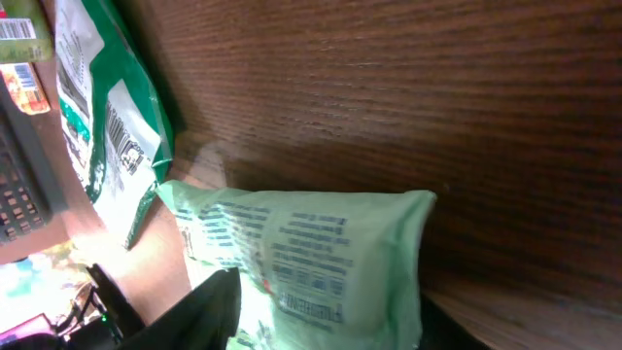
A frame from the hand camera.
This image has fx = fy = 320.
1. How far left or right should I steer the arm to line up with the pale green packet at column 321, row 247?
0.3 cm right
2. Forward distance along the gripper's axis, fingertips to the barcode at column 16, row 28?
20.0 cm
3. Q: in the tool frame, how should the end effector translate to align with the barcode at column 16, row 28?
23.3 cm left; 7.3 cm up
4. In the gripper's own coordinates, how far up or down is the pale green packet at column 321, row 247 from its approach axis?
2.4 cm up
